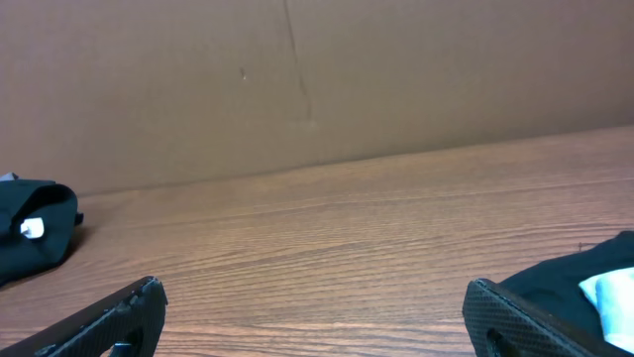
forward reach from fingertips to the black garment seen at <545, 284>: 0.15 m
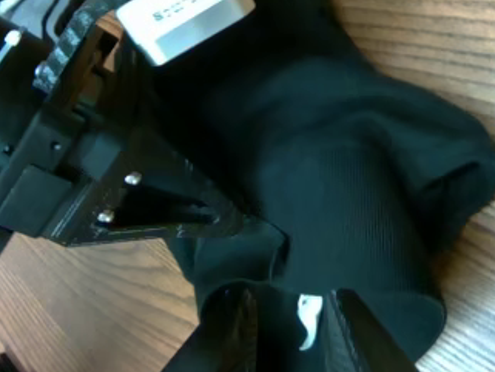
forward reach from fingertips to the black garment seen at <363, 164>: 0.13 m
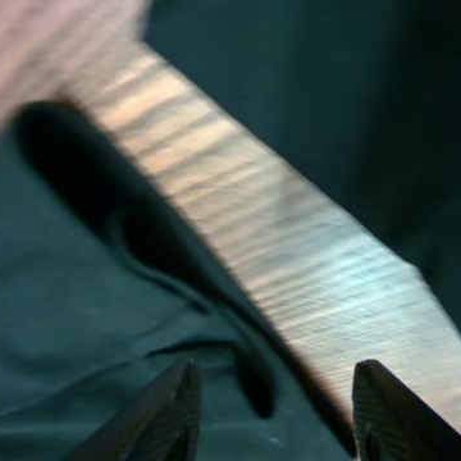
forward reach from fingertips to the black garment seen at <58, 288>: 0.08 m
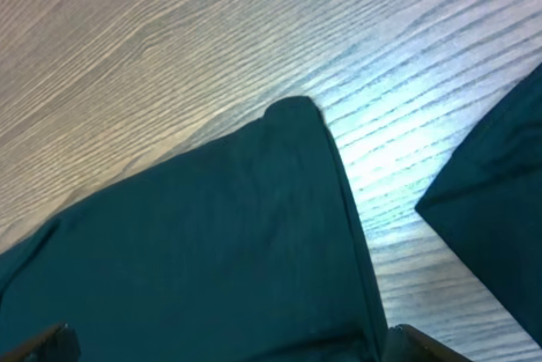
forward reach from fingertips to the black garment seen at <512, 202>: 0.12 m
